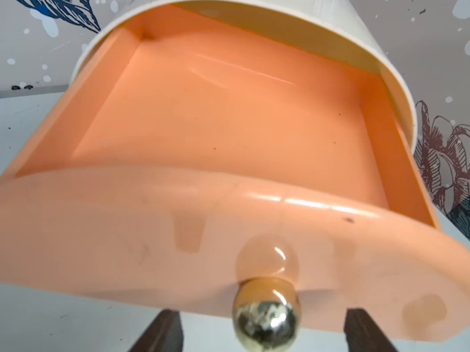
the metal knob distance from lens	0.09 meters
